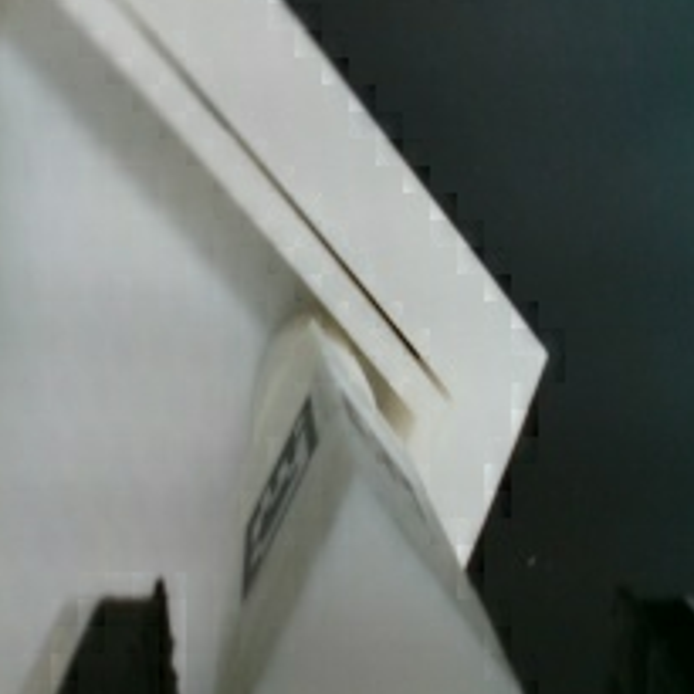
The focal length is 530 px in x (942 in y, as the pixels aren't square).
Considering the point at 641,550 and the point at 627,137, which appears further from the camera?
the point at 641,550

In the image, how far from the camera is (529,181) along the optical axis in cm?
17.0

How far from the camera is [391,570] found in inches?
2.76

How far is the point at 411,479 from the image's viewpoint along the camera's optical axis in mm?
109

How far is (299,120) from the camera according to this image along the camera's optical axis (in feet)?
0.42

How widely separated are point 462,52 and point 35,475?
14.2 cm

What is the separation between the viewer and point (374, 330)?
0.14 meters

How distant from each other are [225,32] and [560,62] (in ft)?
0.34

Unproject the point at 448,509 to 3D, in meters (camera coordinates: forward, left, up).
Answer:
(0.146, -0.028, -0.025)

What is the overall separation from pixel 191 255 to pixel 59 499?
0.179ft

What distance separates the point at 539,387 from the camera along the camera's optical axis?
18.0cm

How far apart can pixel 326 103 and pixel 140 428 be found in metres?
0.08

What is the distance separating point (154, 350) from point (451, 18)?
0.338ft

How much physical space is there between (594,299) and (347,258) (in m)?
0.10

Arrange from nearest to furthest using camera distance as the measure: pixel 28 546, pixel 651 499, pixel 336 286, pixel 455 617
pixel 455 617
pixel 336 286
pixel 28 546
pixel 651 499

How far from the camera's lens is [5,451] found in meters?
0.15

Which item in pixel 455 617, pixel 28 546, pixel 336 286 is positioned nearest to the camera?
pixel 455 617

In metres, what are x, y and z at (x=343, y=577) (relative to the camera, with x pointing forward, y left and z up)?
(0.070, 0.000, -0.017)

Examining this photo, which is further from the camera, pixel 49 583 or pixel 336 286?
pixel 49 583

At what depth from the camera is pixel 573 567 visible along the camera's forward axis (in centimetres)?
19.1

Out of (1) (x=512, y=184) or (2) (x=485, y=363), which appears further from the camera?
(1) (x=512, y=184)

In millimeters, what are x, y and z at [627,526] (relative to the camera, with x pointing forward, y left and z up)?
(193, -102, -37)

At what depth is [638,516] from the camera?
193 millimetres
